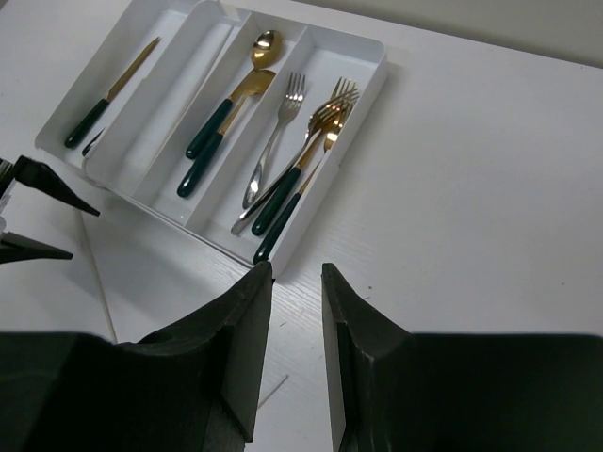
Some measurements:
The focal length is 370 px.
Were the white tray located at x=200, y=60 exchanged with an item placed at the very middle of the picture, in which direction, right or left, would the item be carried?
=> left
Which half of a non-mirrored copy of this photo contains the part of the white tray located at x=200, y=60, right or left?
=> left
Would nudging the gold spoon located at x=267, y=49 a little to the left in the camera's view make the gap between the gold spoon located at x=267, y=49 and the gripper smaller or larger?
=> larger
